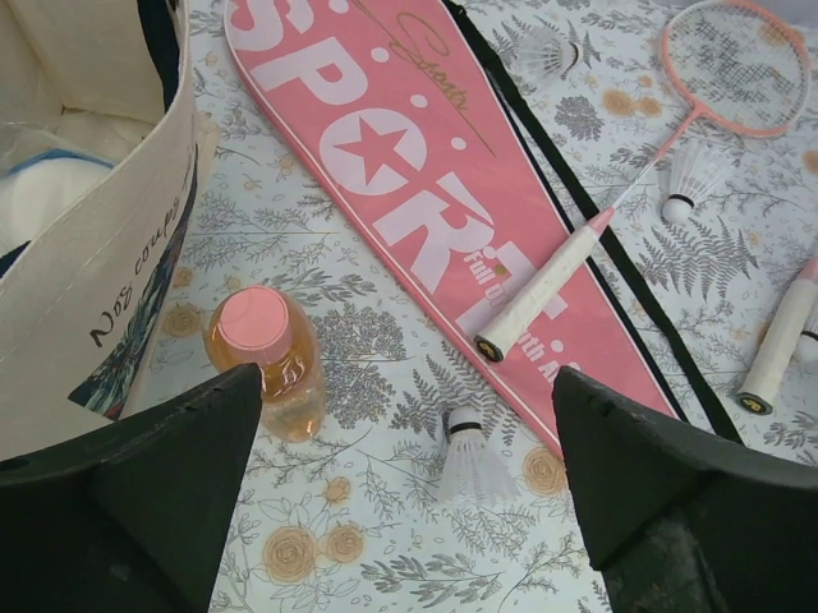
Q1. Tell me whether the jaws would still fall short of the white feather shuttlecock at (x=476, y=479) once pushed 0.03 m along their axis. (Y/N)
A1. Y

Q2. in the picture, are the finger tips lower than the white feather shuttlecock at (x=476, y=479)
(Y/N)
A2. N

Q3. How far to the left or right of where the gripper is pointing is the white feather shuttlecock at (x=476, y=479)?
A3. 0.055 m right

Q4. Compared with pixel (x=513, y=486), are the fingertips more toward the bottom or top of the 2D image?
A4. top

